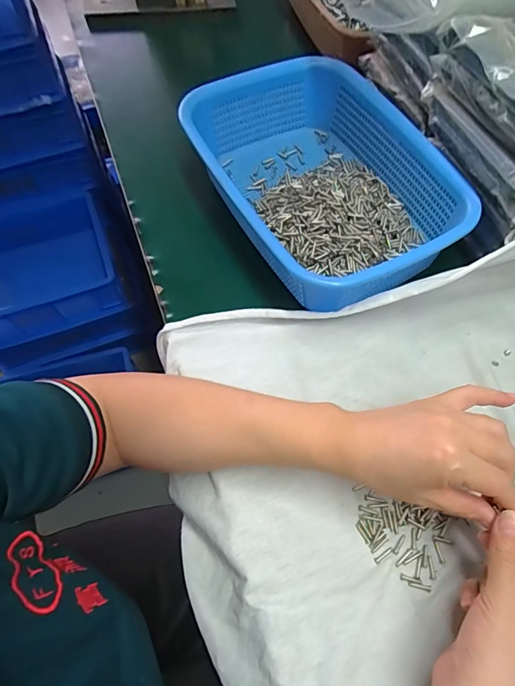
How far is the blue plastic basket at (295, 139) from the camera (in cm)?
42.8
